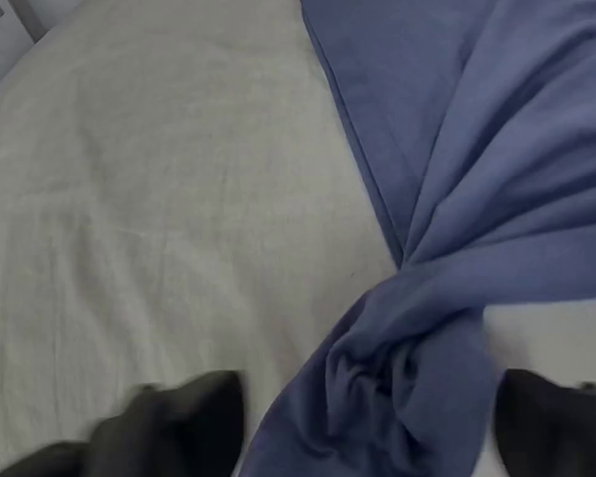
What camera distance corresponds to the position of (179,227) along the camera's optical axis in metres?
0.20

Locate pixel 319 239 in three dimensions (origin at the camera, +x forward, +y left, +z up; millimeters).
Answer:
(170, -10, 0)

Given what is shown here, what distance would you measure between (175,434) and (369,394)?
7.3 cm

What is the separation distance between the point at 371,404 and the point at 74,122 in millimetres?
384

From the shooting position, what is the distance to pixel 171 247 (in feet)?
0.64

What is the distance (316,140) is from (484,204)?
0.348ft

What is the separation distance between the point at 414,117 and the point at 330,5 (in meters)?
0.18

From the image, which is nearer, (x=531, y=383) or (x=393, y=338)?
(x=531, y=383)

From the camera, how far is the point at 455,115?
172 millimetres

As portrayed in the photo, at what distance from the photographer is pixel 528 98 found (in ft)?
0.56

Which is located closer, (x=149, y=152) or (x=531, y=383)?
(x=531, y=383)

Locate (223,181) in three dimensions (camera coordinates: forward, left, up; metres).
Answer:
(0.208, 0.045, 0.034)

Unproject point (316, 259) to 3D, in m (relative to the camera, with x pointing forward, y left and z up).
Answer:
(0.165, -0.009, -0.010)

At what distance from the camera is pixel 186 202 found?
20.8cm

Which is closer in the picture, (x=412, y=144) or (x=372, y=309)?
(x=372, y=309)

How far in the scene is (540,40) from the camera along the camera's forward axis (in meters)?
0.19

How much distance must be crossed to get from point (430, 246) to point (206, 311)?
109 millimetres

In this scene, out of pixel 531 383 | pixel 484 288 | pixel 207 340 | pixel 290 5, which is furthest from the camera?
pixel 290 5

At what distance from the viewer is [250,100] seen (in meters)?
0.24

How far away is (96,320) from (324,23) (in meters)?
0.28

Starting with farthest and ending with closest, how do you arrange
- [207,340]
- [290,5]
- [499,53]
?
[290,5]
[499,53]
[207,340]

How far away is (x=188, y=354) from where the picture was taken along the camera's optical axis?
158 millimetres

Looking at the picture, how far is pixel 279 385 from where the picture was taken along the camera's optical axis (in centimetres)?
14.0
